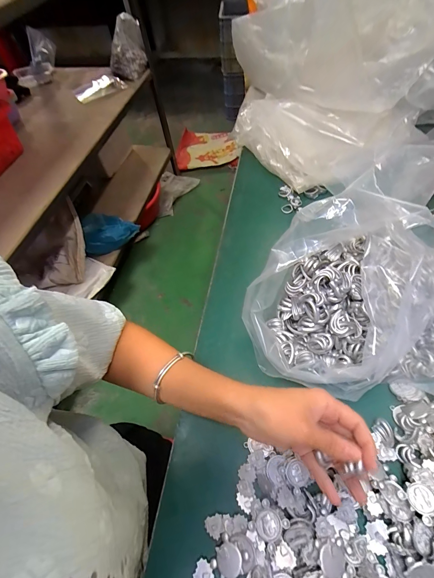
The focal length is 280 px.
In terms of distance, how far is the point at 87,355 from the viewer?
29.0 cm

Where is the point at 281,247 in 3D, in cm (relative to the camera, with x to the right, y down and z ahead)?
(7.3, -4.7, 32.3)

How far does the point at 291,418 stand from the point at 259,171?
497 millimetres

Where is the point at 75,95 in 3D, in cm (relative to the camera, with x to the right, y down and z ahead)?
(-57.4, -78.8, 115.7)

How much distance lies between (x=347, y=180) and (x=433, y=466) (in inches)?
17.61

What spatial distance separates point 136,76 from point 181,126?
0.892m

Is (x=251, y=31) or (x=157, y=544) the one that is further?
(x=251, y=31)

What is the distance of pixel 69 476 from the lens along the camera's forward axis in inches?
7.51

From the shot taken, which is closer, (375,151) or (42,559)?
(42,559)

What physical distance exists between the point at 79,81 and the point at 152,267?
0.821 m

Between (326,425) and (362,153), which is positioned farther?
(362,153)

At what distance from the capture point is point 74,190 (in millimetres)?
1328

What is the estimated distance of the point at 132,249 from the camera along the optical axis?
1.477 m

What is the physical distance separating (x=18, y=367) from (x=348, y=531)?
336 mm

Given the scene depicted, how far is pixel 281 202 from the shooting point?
55.8 centimetres

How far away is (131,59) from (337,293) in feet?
4.037

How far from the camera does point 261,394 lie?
0.863 ft

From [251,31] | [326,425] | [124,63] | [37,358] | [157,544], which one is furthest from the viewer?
[124,63]

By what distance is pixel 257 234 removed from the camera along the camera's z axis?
1.711ft

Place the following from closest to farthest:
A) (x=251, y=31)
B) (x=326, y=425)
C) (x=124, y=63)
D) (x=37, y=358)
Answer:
(x=37, y=358)
(x=326, y=425)
(x=251, y=31)
(x=124, y=63)

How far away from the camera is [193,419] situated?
35.4cm

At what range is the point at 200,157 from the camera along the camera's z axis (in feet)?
5.579

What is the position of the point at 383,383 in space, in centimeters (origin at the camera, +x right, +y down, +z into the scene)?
(21.2, 12.1, 36.2)
